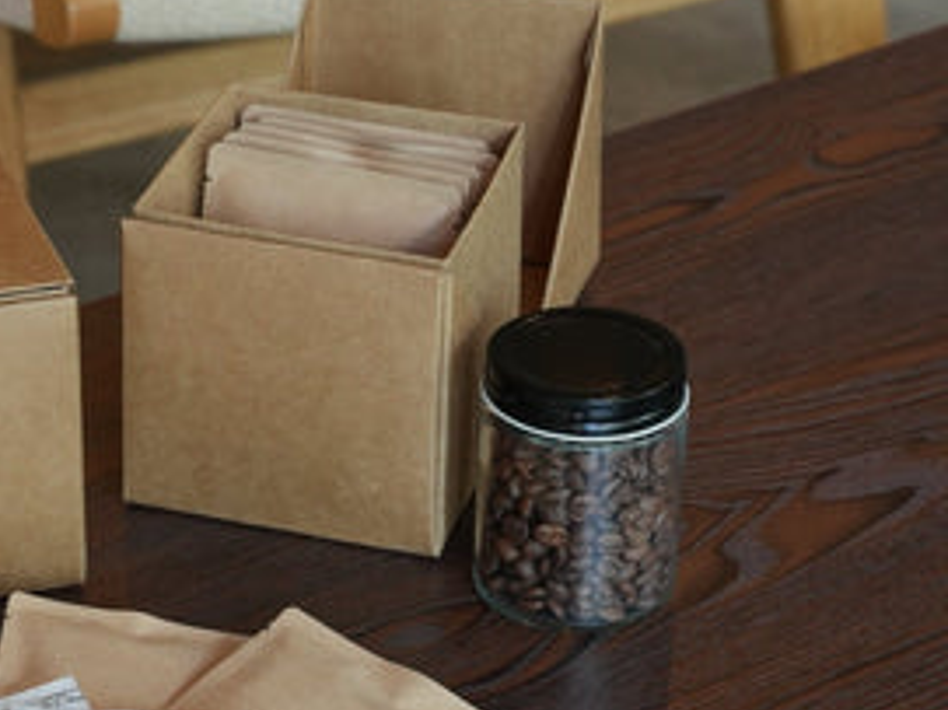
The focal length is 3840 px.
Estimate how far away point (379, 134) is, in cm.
141.2
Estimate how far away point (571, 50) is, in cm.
148.5
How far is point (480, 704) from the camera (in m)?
1.259
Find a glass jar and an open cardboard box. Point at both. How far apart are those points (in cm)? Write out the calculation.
Glass jar: pixel (578, 466), depth ≈ 125.7 cm
Open cardboard box: pixel (341, 320), depth ≈ 131.1 cm
Gap in the image plane ≈ 9.1 cm
Depth gap = 131.1 − 125.7 = 5.4 cm
Total distance = √(gap in the image plane² + depth gap²) = √(9.1² + 5.4²) = 10.6 cm
